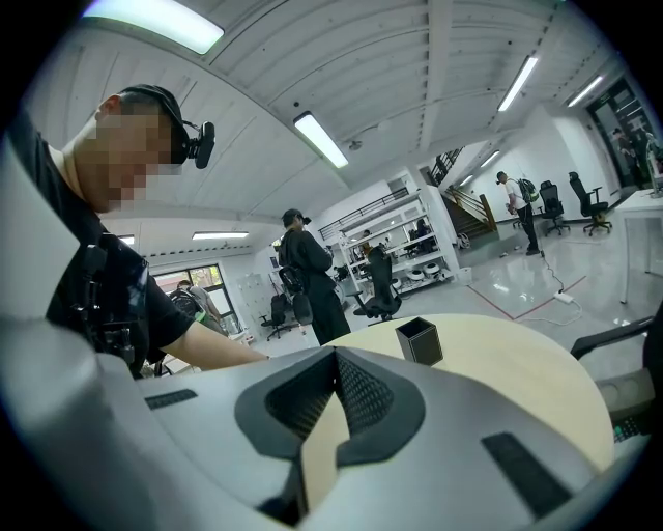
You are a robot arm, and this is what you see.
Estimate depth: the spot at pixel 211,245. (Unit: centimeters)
349.8
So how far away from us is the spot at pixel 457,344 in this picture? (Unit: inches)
15.4
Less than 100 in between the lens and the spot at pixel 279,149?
Yes
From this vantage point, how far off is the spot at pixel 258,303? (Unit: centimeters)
418.4
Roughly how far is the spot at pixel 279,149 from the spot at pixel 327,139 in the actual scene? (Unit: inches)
28.7
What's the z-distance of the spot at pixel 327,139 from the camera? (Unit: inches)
59.0
